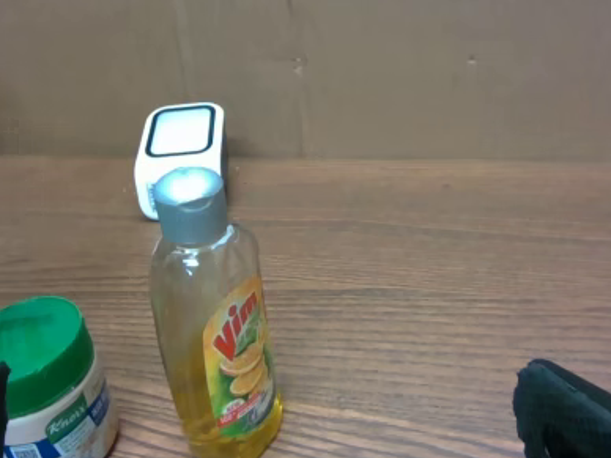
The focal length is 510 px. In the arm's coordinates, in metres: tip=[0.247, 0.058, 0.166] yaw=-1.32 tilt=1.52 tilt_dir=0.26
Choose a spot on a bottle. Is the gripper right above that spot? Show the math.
Bottle: at (208, 309)
Where the gripper would land: below the picture
Gap right in the picture ≈ -0.036 m
Gap up in the picture ≈ 0.107 m
Picture right, in the arm's axes = (cos(yaw), sin(yaw)) = (cos(-1.32), sin(-1.32)) = (0.248, -0.969)
Picture up, in the arm's axes = (-sin(yaw), cos(yaw)) = (0.969, 0.248)
Move = gap right * picture right + gap up * picture up = -0.036 * (0.248, -0.969) + 0.107 * (0.969, 0.248) = (0.095, 0.061) m
Goal = tip + move = (0.247, 0.058) + (0.095, 0.061) = (0.342, 0.119) m
Distance to move = sqrt(0.095^2 + 0.061^2) = 0.113 m
Lined up (within 0.02 m)? 0.113 >= 0.02, so no
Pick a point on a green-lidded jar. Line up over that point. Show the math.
Green-lidded jar: at (33, 337)
Where the gripper would land: below the picture
Gap right in the picture ≈ -0.130 m
Gap up in the picture ≈ 0.122 m
Picture right, in the arm's axes = (cos(yaw), sin(yaw)) = (cos(-1.32), sin(-1.32)) = (0.248, -0.969)
Picture up, in the arm's axes = (-sin(yaw), cos(yaw)) = (0.969, 0.248)
Move = gap right * picture right + gap up * picture up = -0.130 * (0.248, -0.969) + 0.122 * (0.969, 0.248) = (0.086, 0.156) m
Goal = tip + move = (0.247, 0.058) + (0.086, 0.156) = (0.333, 0.214) m
Distance to move = sqrt(0.086^2 + 0.156^2) = 0.178 m
Lined up before the move (within 0.02 m)? 0.178 >= 0.02, so no
